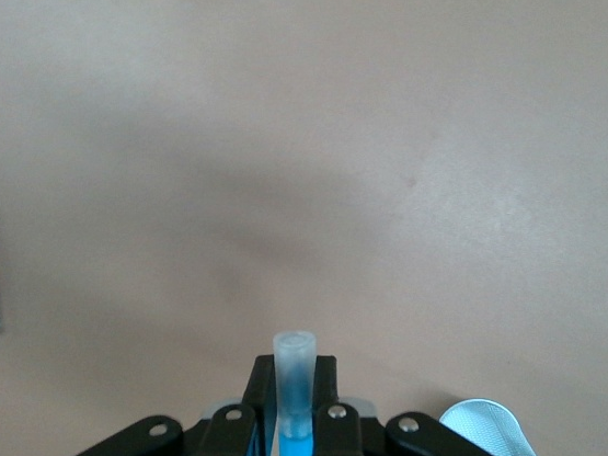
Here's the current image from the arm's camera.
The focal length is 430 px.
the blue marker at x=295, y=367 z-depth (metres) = 0.15
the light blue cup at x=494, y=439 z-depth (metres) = 0.33
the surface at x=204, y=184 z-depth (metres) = 0.41
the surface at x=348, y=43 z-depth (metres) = 0.38
